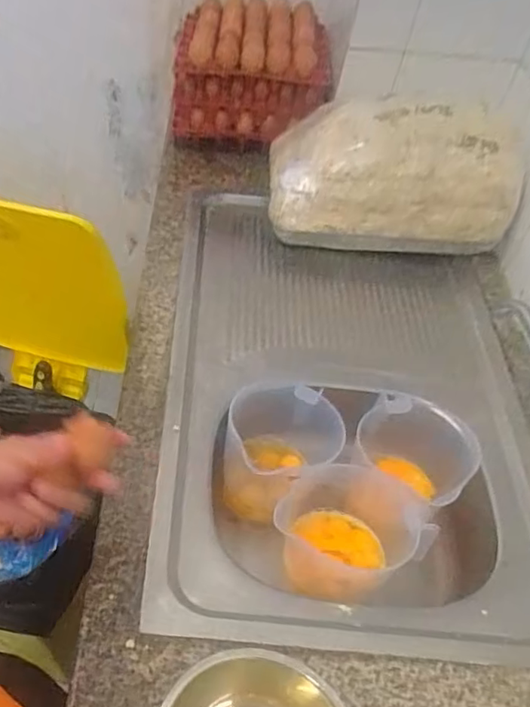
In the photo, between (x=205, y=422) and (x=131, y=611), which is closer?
(x=131, y=611)

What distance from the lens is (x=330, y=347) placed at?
3.232ft

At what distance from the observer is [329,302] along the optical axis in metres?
1.036

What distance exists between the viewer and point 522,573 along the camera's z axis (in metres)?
0.704

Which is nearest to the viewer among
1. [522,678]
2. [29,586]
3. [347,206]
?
[522,678]

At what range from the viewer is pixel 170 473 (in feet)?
2.412

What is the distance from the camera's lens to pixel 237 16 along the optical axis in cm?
125.4

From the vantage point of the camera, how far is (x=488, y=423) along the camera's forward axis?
0.870 metres

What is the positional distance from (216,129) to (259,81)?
0.112 m

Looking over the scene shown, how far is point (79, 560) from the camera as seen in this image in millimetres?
795

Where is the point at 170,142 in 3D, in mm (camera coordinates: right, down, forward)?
(-208, -391, 1290)

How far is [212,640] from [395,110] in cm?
87.7

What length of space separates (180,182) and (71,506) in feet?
2.893

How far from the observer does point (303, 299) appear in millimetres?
1033

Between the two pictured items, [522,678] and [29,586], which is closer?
[522,678]

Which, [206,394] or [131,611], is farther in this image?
[206,394]

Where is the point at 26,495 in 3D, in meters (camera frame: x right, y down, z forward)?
(-0.215, 0.128, 0.483)

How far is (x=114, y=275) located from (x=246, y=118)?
51.3 centimetres

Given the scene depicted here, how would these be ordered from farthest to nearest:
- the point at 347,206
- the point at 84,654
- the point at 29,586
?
the point at 347,206 > the point at 29,586 > the point at 84,654

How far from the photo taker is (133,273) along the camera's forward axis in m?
1.810

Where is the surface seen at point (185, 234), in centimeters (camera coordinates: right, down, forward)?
(-15.2, -18.8, 109.7)

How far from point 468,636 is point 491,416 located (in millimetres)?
338

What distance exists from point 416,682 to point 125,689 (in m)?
0.299
